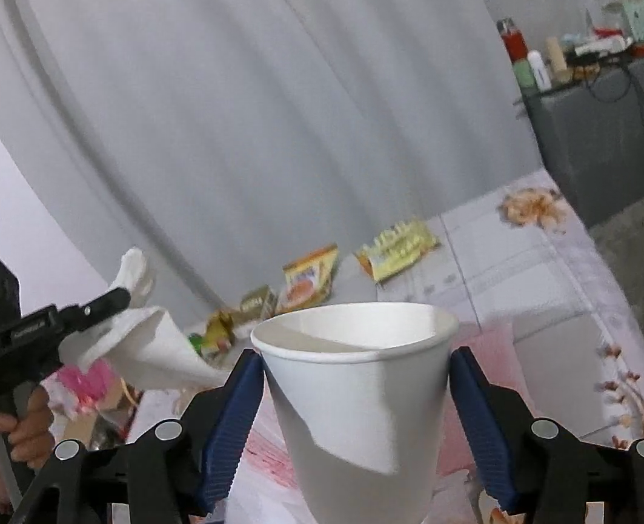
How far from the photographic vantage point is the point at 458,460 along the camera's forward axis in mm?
211

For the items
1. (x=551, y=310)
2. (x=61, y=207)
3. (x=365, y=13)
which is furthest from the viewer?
(x=61, y=207)

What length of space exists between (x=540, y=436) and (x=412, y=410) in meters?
0.04

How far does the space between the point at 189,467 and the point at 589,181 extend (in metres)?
1.03

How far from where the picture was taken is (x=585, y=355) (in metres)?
0.21

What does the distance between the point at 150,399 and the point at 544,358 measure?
0.59m

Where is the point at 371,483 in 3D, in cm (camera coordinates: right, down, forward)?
(1.3, 6.4, 9.3)

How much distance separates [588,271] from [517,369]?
0.452 feet

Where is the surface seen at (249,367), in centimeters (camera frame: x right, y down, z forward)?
(-2.1, 3.0, 10.2)

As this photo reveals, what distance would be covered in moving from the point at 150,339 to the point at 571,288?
34.9cm

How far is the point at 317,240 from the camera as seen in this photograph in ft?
3.84

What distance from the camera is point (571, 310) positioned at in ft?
0.79

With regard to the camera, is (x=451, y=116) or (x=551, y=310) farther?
(x=451, y=116)

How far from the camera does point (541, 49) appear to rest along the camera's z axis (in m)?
0.81

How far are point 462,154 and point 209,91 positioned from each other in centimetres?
72.5

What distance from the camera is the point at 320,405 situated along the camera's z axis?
0.320ft

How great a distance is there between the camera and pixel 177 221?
1191 millimetres

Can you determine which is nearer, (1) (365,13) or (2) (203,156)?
(1) (365,13)

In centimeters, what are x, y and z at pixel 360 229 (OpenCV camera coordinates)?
(11.7, -10.0, 113.6)

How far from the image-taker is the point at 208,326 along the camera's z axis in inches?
21.93

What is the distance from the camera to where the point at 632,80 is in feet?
1.91

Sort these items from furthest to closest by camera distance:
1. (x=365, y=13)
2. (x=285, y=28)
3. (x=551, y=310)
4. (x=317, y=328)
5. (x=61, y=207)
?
(x=61, y=207) → (x=285, y=28) → (x=365, y=13) → (x=551, y=310) → (x=317, y=328)

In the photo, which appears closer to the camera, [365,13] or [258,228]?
[365,13]
